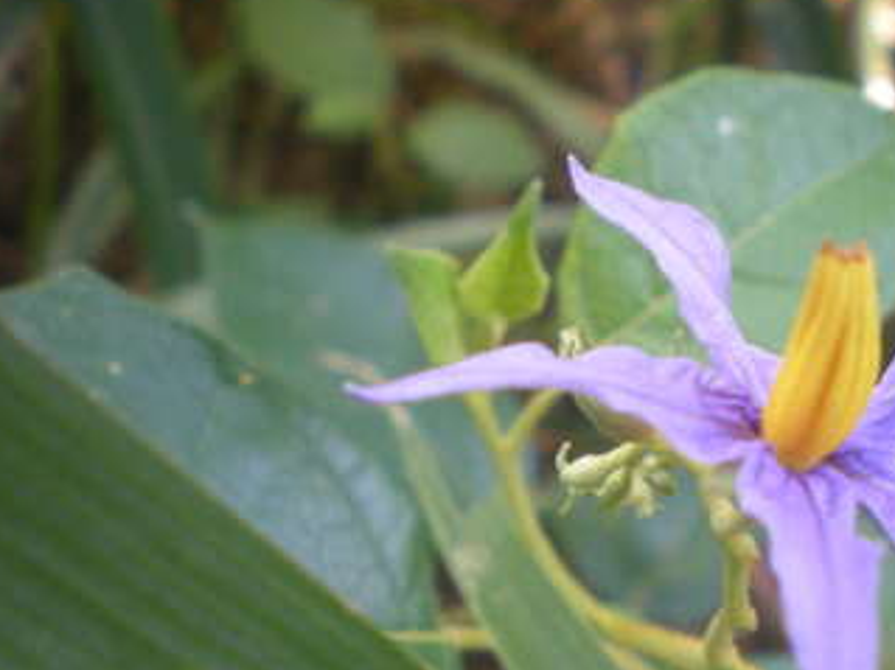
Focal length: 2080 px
[request] Is it the violet petal at pixel (607,382) or the blurred green leaf at pixel (750,194) that's farther from the camera?
[reply] blurred green leaf
[request] Distance from the violet petal at pixel (607,382) to the blurred green leaf at pixel (750,194) in centimeters?
[reply] 3.1
